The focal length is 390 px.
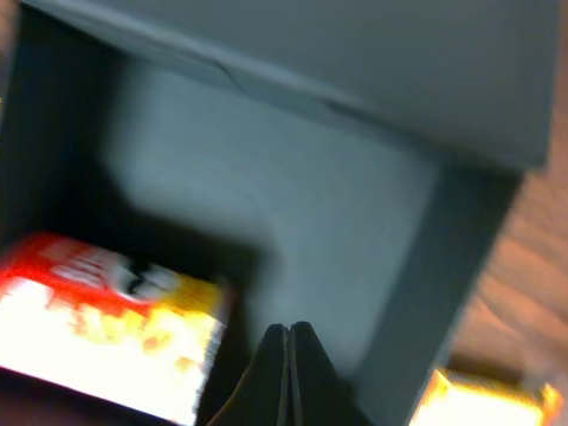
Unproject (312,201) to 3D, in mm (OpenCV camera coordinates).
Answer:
(17, -7, 224)

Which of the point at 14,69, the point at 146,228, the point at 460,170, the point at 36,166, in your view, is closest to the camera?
the point at 14,69

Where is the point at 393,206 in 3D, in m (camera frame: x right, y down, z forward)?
(0.064, -0.004, 0.224)

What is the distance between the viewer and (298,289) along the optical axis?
0.233m

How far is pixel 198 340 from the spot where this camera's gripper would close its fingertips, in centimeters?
9.9

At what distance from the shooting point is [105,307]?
0.575ft

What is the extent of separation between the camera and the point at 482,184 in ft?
0.598

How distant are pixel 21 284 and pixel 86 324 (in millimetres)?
33

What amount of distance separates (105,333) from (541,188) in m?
0.246

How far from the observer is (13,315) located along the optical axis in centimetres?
16.8

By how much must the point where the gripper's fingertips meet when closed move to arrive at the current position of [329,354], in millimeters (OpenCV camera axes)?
(29, 54, 145)

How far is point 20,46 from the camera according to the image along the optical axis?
0.142 metres

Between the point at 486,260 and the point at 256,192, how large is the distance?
124mm

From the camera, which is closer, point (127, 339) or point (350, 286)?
point (127, 339)

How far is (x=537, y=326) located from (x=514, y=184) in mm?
130

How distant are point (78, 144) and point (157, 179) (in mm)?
44

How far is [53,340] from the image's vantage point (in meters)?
0.171

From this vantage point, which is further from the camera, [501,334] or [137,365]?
[501,334]

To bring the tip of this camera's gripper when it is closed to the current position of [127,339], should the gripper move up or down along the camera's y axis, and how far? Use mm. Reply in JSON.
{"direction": "down", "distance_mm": 23}

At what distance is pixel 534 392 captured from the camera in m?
0.243

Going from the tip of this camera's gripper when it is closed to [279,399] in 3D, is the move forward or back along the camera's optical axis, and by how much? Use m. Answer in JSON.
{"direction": "back", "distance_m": 0.032}

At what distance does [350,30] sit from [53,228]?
0.180 metres

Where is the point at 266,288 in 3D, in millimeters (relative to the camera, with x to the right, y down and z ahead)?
(-10, 45, 233)

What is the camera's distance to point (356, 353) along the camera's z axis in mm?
239

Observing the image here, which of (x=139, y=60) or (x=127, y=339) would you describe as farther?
(x=139, y=60)

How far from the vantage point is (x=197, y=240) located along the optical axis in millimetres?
229

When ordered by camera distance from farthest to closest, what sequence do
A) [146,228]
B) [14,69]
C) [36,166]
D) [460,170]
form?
1. [146,228]
2. [460,170]
3. [36,166]
4. [14,69]
